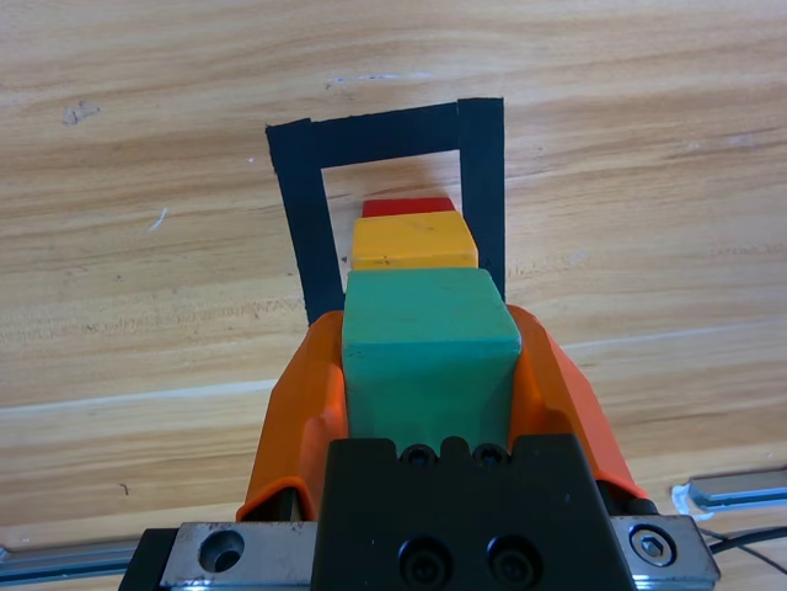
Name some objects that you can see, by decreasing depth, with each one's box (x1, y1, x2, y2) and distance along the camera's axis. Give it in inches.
1. red block: [362, 197, 455, 218]; 8.6 in
2. black tape square: [267, 98, 505, 324]; 8.4 in
3. yellow block: [352, 212, 478, 270]; 6.3 in

